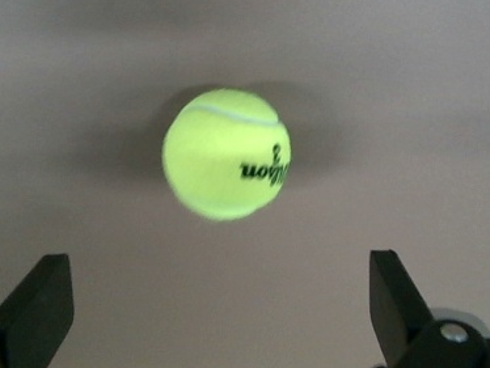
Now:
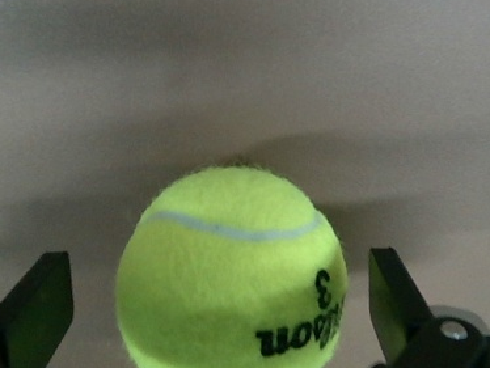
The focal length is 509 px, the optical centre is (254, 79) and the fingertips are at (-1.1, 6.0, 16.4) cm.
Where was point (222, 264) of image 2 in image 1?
[226, 131]
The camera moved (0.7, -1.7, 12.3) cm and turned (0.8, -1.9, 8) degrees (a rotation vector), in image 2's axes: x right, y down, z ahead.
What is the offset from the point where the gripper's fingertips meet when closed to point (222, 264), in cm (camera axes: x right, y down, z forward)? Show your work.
In image 1: (226, 131)
Lens distortion: small
Without the rotation = (226, 131) rotated by (-0.8, 1.9, -8) degrees = (251, 140)
Shift in y = 140 - 264 = -124 px
Pixels from centre = 140 - 79 = 61 px
Depth = (focal length * move down - pixels from centre * move ahead) / shift = (509 * (-1.7) - 61 * 12.3) / (-124) = (-865.3 - 750.3) / (-124) = -1615.6 / (-124) = 13.0 cm
Right of the camera = (x - centre x) * depth / focal length = (222 - 254) * 13.0 / 509 = -0.8 cm
Down from the camera = (y - centre y) * depth / focal length = (264 - 79) * 13.0 / 509 = 4.7 cm
From the fingertips = (right, down, depth) - fingertips = (-0.8, 4.7, 13.0) - (-1.1, 6.0, 16.4) = (0.3, -1.3, -3.4) cm
Would closing now pinch that exact spot? maybe
